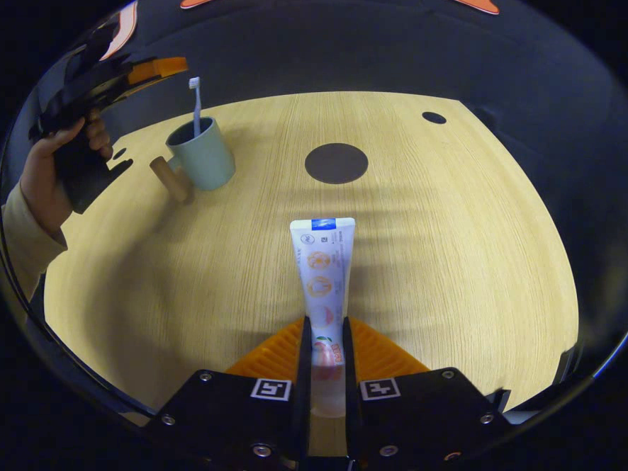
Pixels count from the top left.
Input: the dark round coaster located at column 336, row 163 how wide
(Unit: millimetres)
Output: 95 millimetres
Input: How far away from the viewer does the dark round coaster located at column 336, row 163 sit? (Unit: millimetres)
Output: 330 millimetres
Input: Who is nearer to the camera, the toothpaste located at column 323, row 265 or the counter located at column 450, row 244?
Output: The toothpaste
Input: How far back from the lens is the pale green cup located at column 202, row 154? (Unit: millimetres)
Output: 265 millimetres
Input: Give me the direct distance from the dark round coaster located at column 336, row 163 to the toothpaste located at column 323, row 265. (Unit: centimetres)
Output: 25.2 centimetres
